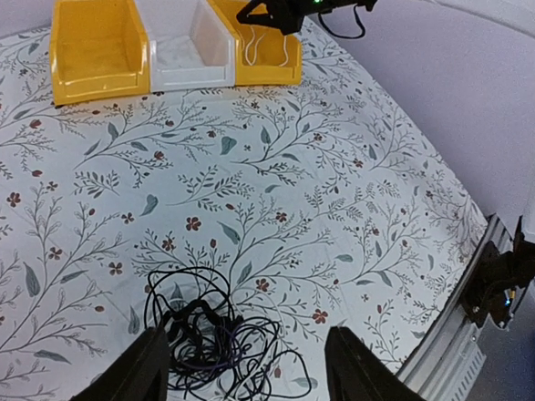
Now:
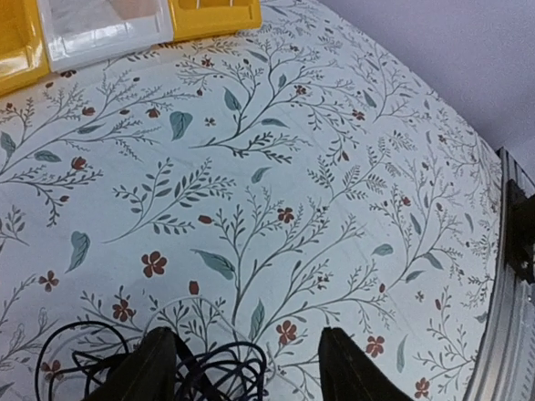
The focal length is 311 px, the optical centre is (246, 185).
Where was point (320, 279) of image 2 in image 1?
[292, 261]
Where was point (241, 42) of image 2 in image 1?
[283, 92]
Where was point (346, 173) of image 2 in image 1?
[333, 201]
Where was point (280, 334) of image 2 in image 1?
[257, 285]
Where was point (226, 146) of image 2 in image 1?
[254, 166]
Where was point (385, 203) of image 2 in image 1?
[356, 228]
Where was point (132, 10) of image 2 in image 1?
[209, 54]
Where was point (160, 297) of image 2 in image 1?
[192, 243]
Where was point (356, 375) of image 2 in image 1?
on the gripper
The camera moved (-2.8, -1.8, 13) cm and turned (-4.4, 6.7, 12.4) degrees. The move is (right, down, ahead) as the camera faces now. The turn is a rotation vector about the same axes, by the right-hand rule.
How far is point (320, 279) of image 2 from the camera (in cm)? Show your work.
In image 1: (292, 261)
Lens distortion: small
Without the rotation = (292, 261) rotated by (4.4, -6.7, -12.4) degrees = (267, 228)
Disparity in x = 267 - 320 = -53 px
Pixels from centre = 267 - 246 = 21 px
Depth = (focal length × move right - pixels from centre × move ahead) / disparity = (311 × (-2.8) - 21 × 13) / (-53) = (-870.8 - 273) / (-53) = -1143.8 / (-53) = 21.6 cm
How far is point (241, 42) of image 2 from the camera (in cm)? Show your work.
In image 1: (283, 92)
Lens distortion: too large to triangulate
Depth ≈ 35.1 cm
